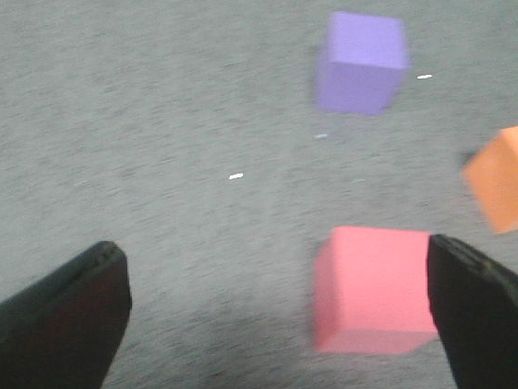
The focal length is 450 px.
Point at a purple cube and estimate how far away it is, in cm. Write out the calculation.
Location: (362, 67)
Opposite edges: (357, 112), (369, 15)
Apparent size = sqrt((369 - 357)**2 + (112 - 15)**2) = 98 px
Actual size ~ 8.2 cm
Depth = focal length * actual size / apparent size = 450 * 8.2 / 98 = 37.7 cm
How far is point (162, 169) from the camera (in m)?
0.351
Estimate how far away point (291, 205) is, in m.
0.349
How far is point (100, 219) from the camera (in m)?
0.322
